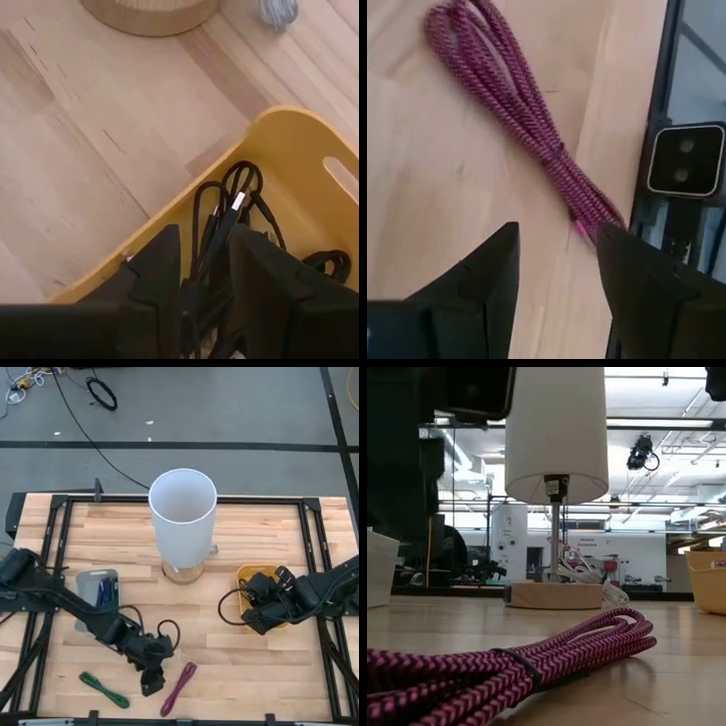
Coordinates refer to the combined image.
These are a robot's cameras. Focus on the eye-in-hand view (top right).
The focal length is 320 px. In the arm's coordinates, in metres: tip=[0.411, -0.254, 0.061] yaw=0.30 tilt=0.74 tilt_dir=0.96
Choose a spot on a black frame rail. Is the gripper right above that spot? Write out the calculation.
Black frame rail: at (663, 72)
Where the gripper would land: (480, 230)
Offset right in the picture ~ 0.142 m
Offset up in the picture ~ 0.111 m
Picture right, in the arm's axes = (cos(yaw), sin(yaw)) = (cos(0.30), sin(0.30)) = (0.955, 0.296)
Picture up, in the arm's axes = (-sin(yaw), cos(yaw)) = (-0.296, 0.955)
Move = offset right * picture right + offset up * picture up = 0.142 * (0.955, 0.296) + 0.111 * (-0.296, 0.955) = (0.103, 0.148) m
Goal = tip + move = (0.411, -0.254) + (0.103, 0.148) = (0.514, -0.106) m
Length of the move = sqrt(0.103**2 + 0.148**2) = 0.180 m
Lined up (within 0.02 m)? 0.180 >= 0.02, so no
